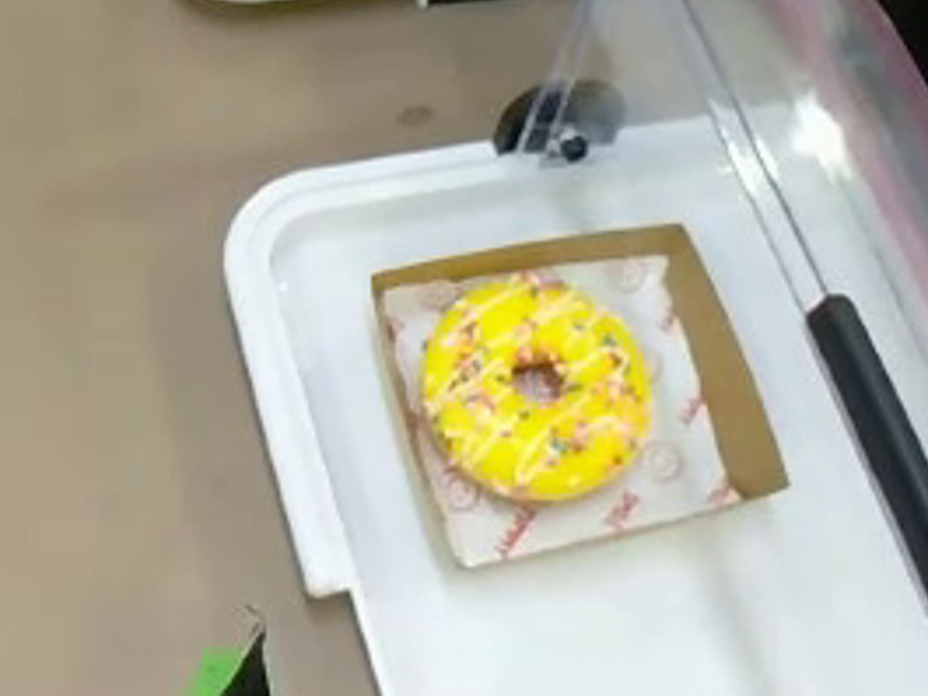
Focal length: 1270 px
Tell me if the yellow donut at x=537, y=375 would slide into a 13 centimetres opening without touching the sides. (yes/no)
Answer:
Yes
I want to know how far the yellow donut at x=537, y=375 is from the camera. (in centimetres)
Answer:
50.1
